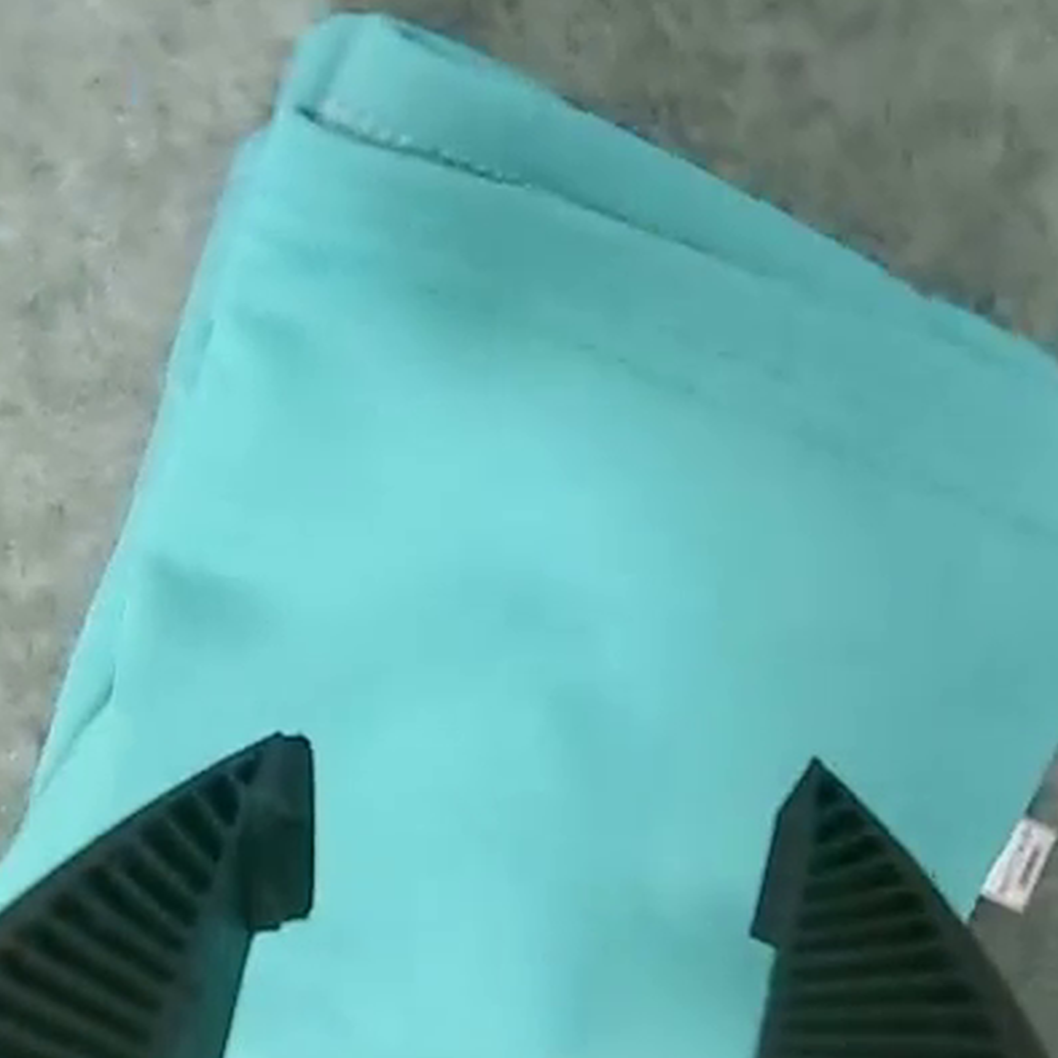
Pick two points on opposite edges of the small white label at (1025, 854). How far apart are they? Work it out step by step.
Real span ≈ 1.5 cm
Endpoints: (1002, 902), (1041, 823)
Apparent span = sqrt((1041 - 1002)^2 + (902 - 823)^2) = 88 px
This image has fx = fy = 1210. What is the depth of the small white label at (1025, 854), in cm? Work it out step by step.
Distance = focal length * real span / apparent span = 1210 * 1.5 / 88 = 20.6 cm
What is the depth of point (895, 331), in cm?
18.5
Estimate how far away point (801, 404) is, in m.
0.188
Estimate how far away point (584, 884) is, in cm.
20.5
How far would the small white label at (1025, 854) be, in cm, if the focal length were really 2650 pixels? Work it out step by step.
Distance = focal length * real span / apparent span = 2650 * 1.5 / 88 = 45.2 cm
